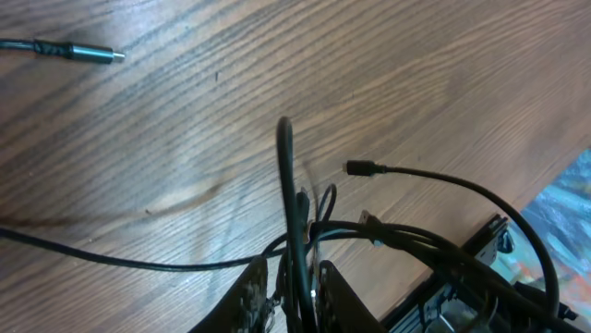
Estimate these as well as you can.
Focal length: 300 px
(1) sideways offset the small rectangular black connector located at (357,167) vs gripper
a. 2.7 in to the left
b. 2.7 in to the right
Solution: b.
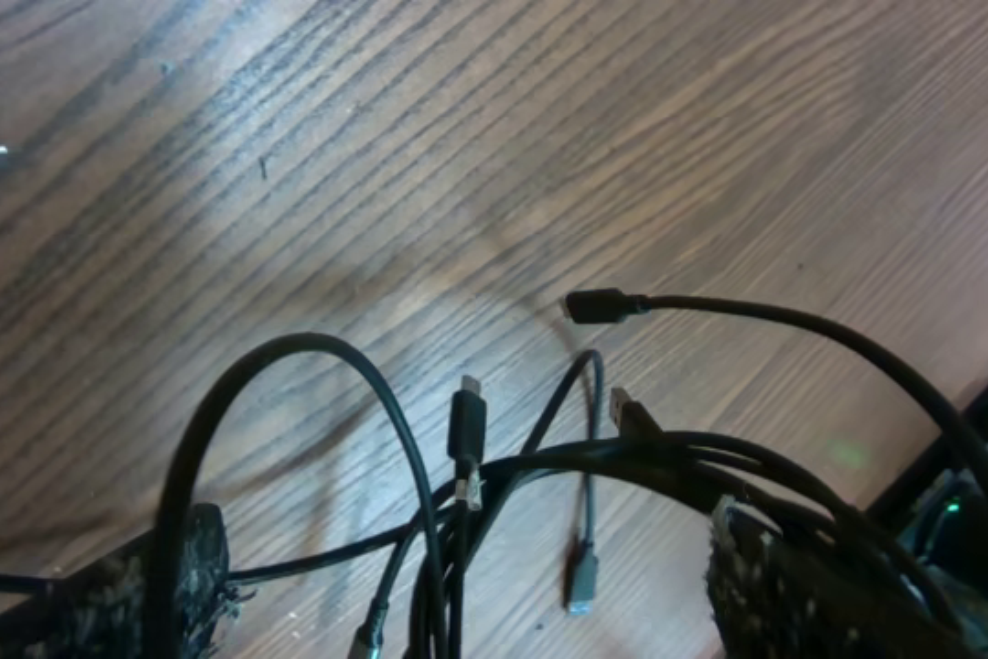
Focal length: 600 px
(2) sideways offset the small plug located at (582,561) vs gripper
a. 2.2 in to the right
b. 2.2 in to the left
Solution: a.
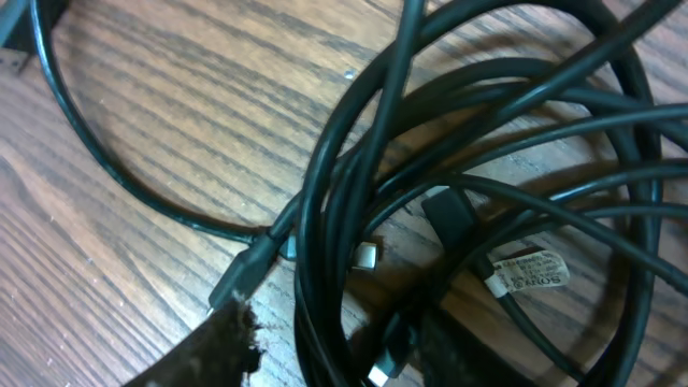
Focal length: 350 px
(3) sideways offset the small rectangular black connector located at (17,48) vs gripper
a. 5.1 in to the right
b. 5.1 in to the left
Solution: b.
